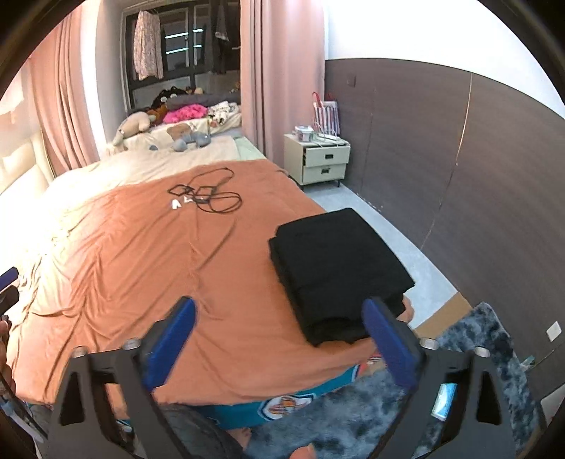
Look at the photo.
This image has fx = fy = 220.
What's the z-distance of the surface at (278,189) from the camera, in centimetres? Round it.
77
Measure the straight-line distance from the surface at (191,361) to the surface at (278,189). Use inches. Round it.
24
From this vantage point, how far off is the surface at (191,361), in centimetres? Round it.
33
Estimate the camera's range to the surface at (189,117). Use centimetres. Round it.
129
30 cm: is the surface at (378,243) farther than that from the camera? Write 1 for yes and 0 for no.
1
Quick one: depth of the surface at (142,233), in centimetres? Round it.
59
